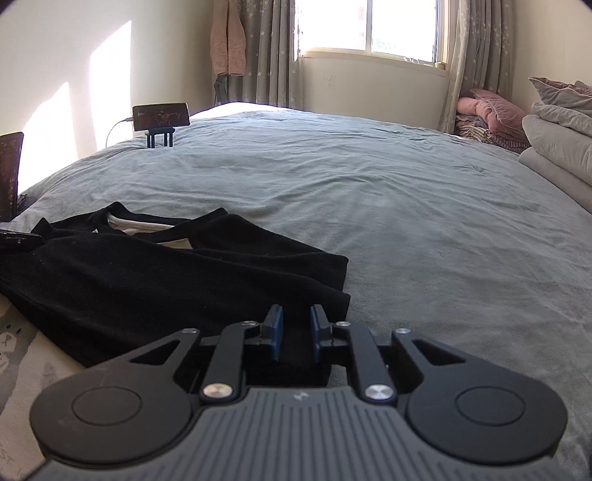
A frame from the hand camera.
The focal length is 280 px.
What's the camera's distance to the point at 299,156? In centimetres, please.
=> 51.6
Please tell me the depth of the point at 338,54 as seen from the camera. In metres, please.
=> 1.882
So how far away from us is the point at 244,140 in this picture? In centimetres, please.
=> 64.8
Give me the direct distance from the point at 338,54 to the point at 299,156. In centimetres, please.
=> 200.4
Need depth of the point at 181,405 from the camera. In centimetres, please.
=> 4.9
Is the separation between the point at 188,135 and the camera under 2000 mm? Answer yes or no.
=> Yes
